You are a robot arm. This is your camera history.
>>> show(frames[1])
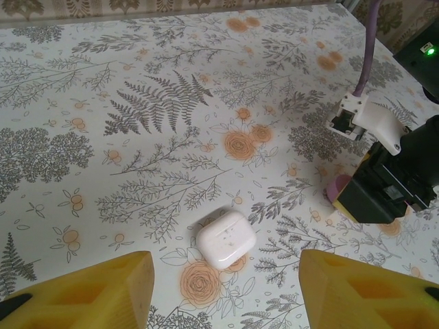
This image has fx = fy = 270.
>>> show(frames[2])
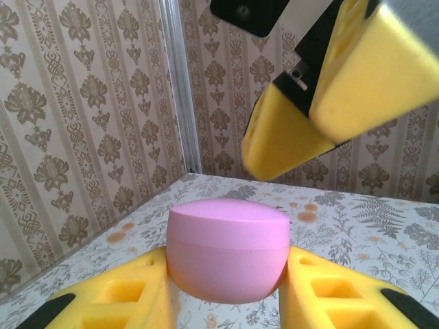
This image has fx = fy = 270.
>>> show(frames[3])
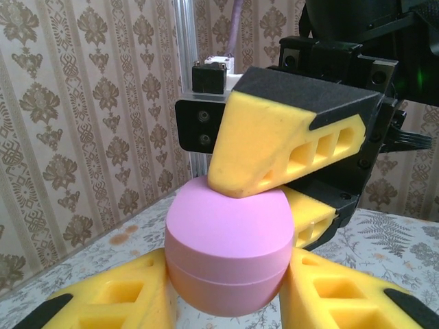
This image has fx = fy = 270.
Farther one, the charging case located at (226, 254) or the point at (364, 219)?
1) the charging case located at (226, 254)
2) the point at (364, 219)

2

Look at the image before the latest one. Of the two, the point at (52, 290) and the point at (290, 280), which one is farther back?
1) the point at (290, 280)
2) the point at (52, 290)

2

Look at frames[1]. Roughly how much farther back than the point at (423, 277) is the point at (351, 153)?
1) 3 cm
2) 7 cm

2

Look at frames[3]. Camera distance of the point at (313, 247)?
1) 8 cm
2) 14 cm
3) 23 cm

2

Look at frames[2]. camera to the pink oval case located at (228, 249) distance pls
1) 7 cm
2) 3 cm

1

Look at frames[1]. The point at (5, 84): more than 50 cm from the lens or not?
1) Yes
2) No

2

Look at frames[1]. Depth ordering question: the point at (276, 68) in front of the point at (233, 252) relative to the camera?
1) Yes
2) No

2

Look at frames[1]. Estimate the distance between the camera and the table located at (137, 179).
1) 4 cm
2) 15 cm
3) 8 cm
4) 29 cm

4

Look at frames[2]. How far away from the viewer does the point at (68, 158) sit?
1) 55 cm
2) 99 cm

1

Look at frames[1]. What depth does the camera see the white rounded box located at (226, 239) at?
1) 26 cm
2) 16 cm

1

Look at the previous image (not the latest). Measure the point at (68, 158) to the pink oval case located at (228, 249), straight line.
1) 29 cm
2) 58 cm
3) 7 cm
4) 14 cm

2

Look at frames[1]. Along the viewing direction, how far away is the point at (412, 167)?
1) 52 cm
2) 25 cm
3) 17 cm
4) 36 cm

2

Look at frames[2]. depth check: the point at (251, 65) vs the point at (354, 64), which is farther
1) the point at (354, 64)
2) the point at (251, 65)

2

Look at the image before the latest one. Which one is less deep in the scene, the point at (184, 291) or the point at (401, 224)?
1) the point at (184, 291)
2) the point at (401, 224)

1

